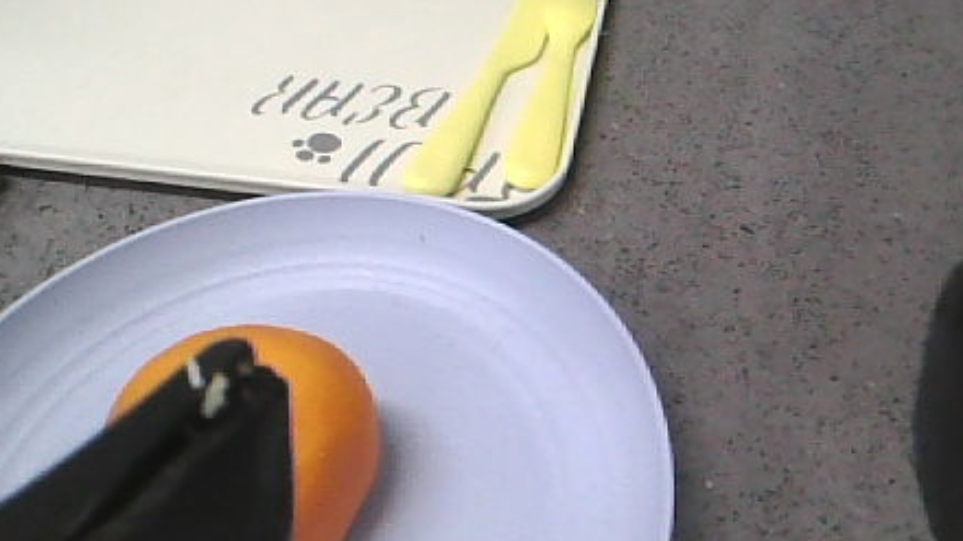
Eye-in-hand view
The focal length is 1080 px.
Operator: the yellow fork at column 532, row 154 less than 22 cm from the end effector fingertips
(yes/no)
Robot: No
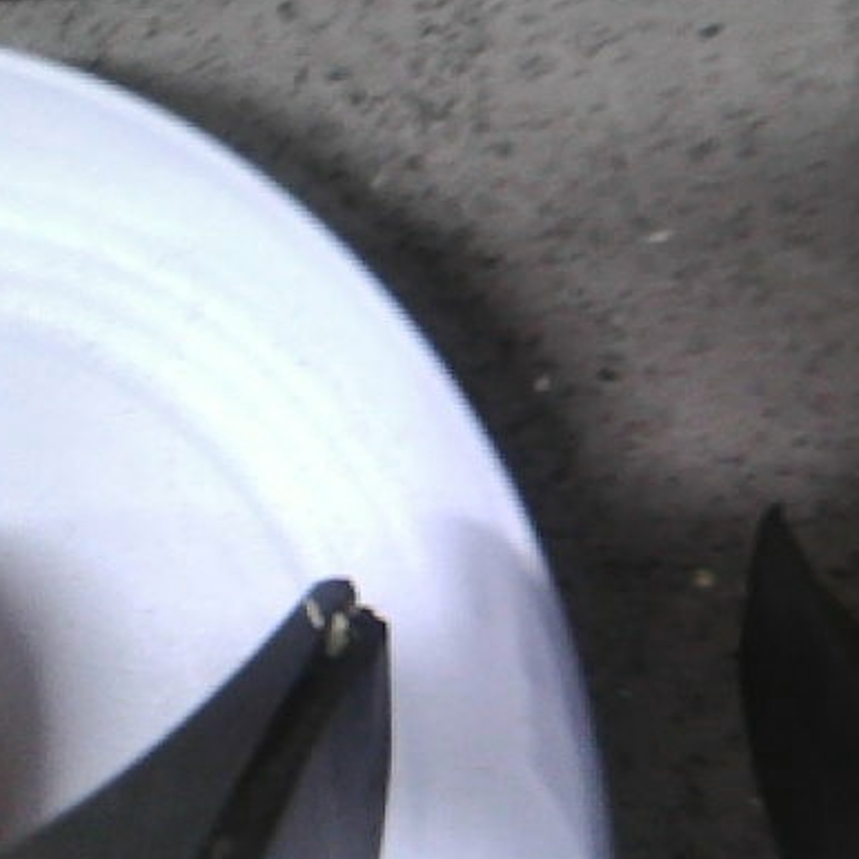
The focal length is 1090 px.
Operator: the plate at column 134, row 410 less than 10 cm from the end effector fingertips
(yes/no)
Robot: Yes
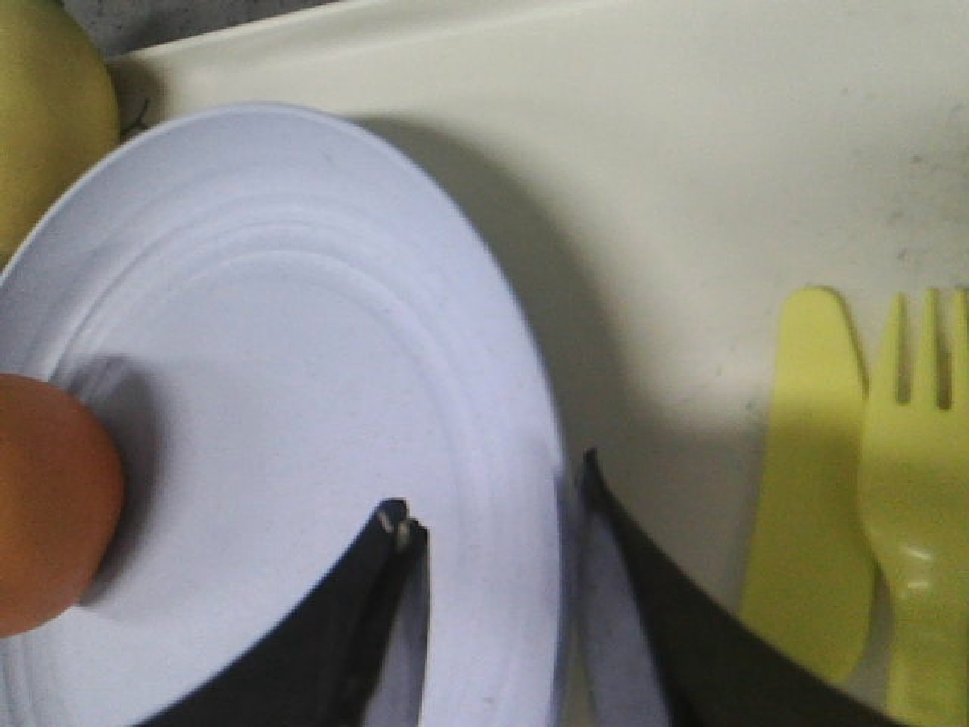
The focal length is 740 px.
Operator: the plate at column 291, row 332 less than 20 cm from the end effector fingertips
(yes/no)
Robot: Yes
